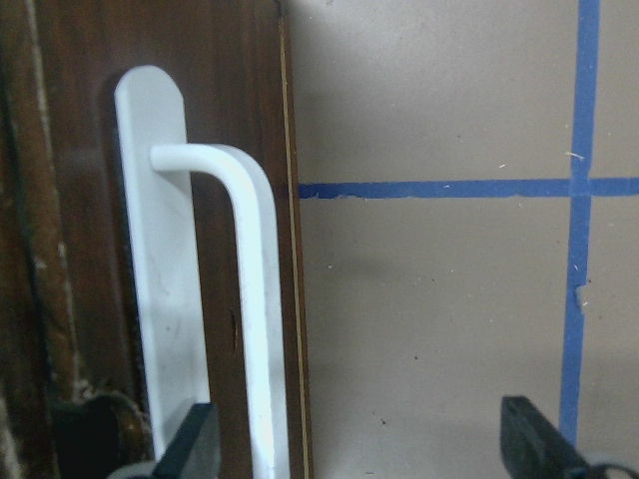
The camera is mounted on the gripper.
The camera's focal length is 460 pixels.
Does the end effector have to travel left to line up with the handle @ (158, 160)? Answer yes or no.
yes
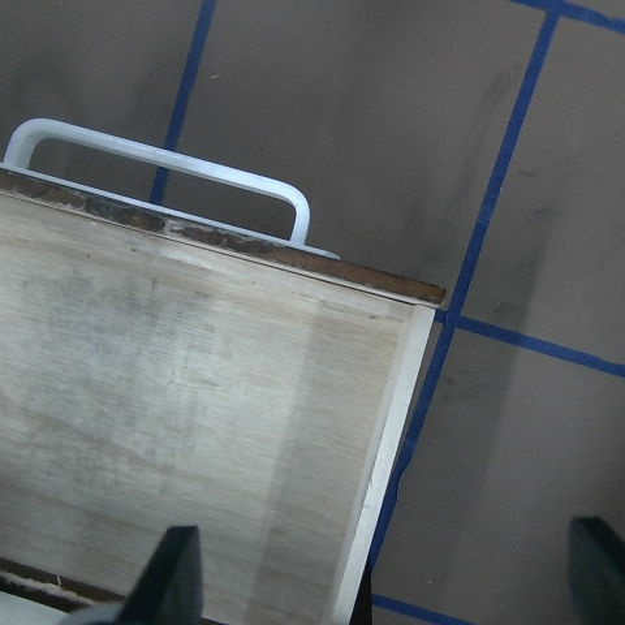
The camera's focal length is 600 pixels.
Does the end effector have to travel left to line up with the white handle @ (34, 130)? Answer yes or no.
yes
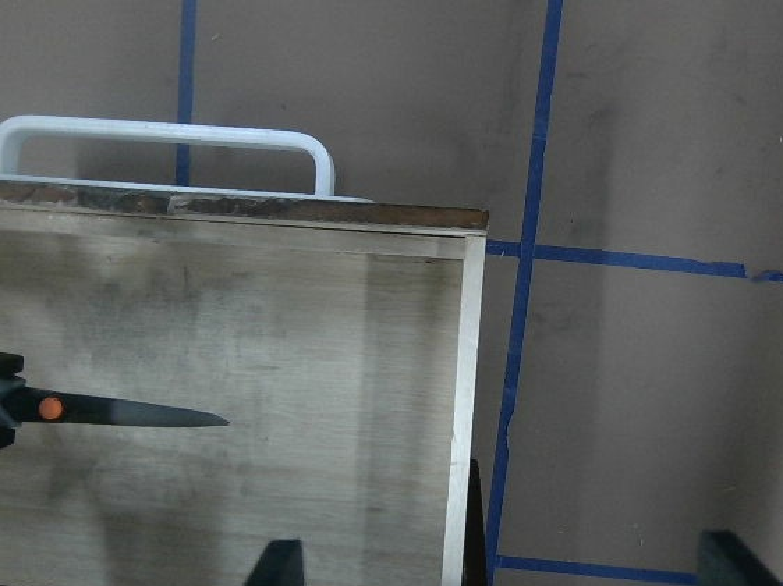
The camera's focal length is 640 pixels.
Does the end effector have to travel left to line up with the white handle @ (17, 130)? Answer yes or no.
yes
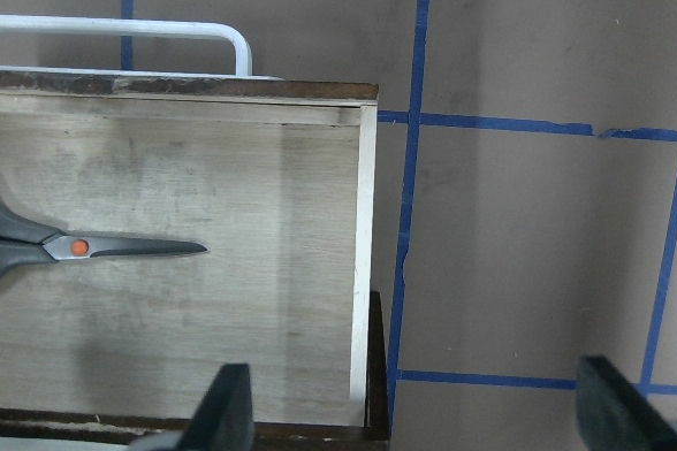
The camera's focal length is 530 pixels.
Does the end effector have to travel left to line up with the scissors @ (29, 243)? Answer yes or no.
yes
